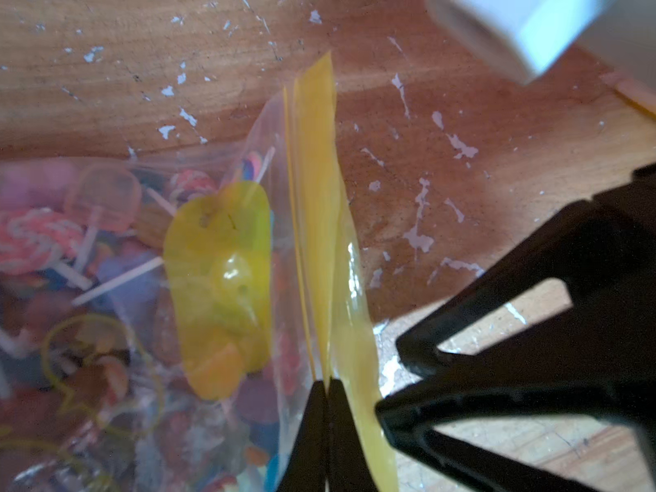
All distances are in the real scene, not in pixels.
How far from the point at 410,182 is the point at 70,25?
0.166 meters

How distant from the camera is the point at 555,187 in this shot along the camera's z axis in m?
0.164

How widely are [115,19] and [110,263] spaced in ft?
0.327

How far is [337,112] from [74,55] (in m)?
0.116

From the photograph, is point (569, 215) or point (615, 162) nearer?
point (569, 215)

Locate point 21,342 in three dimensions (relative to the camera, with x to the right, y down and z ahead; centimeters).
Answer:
(-11.8, 3.5, 10.5)

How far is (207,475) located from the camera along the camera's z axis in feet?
0.386

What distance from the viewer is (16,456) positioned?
0.340 feet

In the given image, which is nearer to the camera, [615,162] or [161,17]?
[161,17]

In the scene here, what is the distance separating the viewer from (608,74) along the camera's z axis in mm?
175

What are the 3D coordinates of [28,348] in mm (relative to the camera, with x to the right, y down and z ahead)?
(-115, 37, 105)

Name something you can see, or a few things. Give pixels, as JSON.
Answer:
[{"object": "ziploc bag", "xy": [265, 178]}, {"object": "yellow zip strip", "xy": [314, 213]}]

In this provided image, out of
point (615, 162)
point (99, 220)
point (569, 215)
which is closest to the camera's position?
point (569, 215)

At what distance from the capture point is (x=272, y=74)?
5.14 inches

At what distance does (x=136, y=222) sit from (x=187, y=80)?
0.209ft

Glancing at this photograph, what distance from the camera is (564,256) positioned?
0.092m

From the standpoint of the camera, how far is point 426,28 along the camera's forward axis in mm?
149

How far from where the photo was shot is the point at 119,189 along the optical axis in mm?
114
